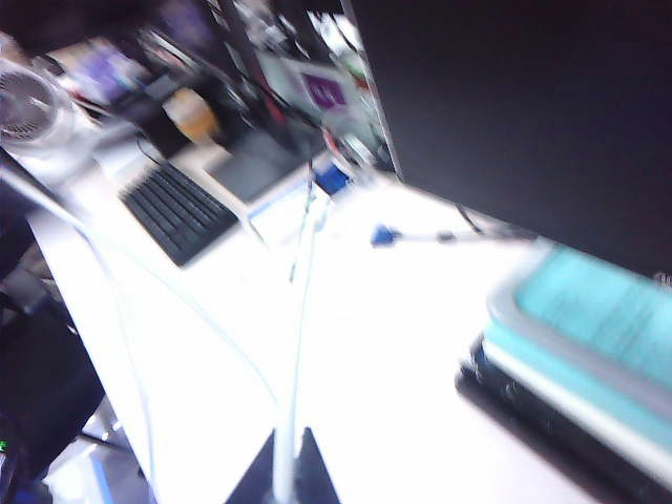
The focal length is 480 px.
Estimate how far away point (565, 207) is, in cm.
36.4
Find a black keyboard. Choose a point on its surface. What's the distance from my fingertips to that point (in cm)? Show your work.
Where the fingertips would meet: pixel (297, 436), depth ≈ 9.6 cm
Black keyboard: pixel (183, 217), depth ≈ 94.3 cm
Ahead = object depth - fingertip depth = 94.3 - 9.6 = 84.7 cm
Right of the fingertips ≈ -30.5 cm
Down from the fingertips ≈ -10.2 cm
Distance = √(ahead² + right² + down²) = √(84.7² + (-30.5)² + (-10.2)²) = 90.6 cm
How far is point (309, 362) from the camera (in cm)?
63.1
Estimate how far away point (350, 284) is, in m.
0.70
